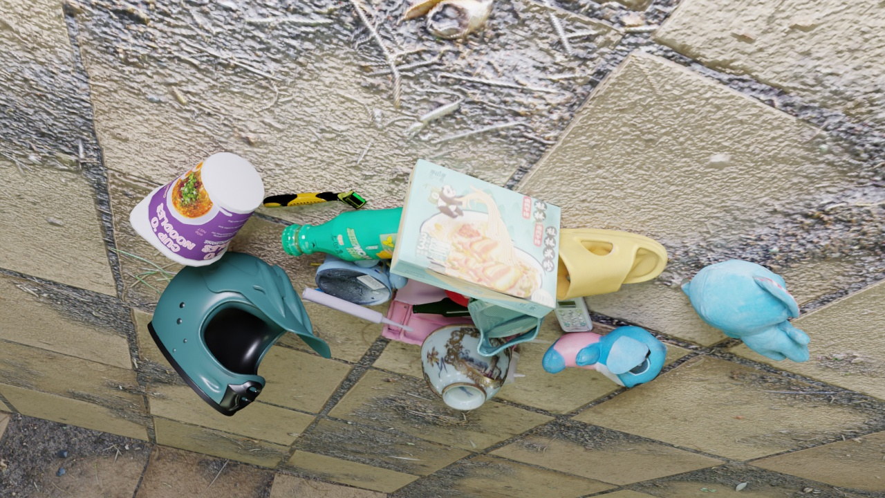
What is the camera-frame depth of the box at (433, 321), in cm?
106.5
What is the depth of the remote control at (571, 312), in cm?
100.0
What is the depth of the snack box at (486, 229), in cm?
75.1
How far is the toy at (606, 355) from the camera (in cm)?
105.8
